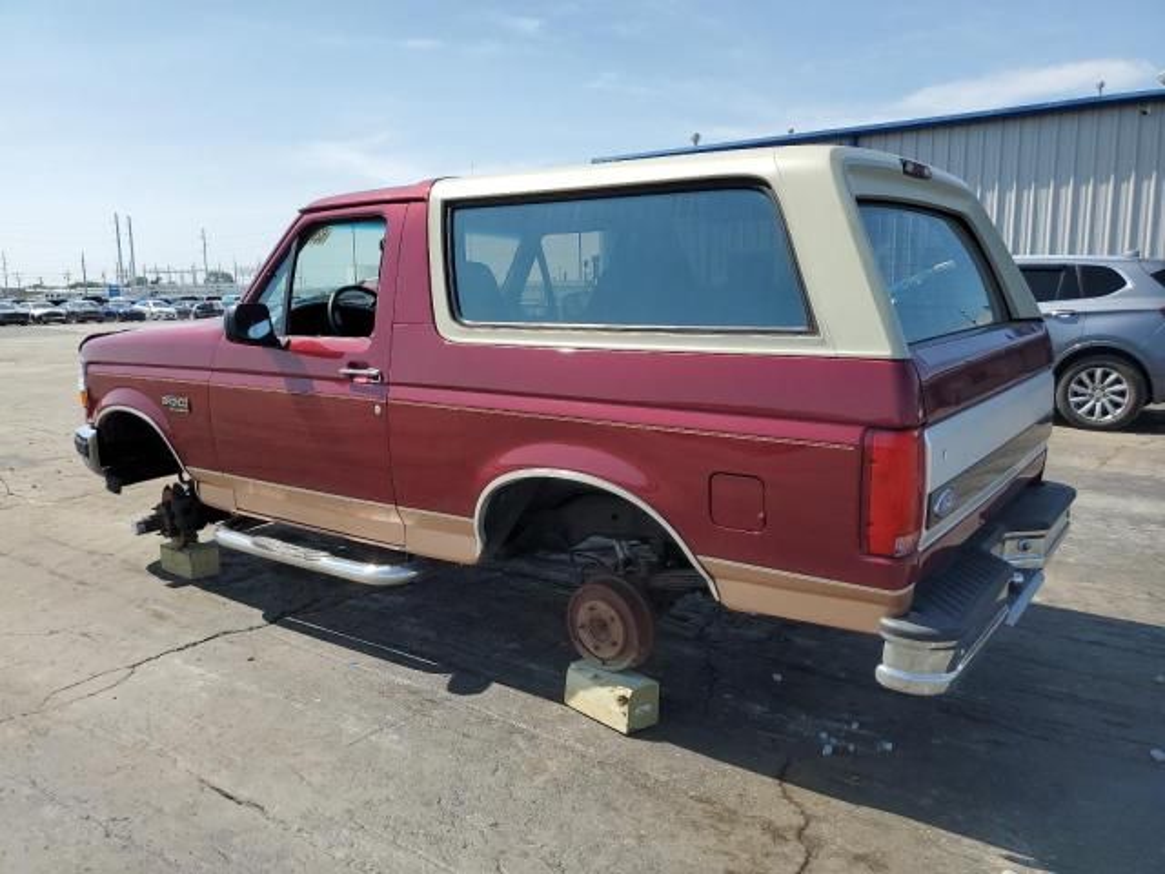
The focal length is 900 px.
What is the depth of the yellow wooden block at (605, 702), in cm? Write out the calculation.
Endpoints: (563, 689), (659, 710)
Actual size ≈ 38.3 cm
Size in the image = √((659 − 563)² + (710 − 689)²) = 98 px
Depth = focal length × actual size ÷ size in the image = 900 × 38.3 ÷ 98 = 351.7 cm
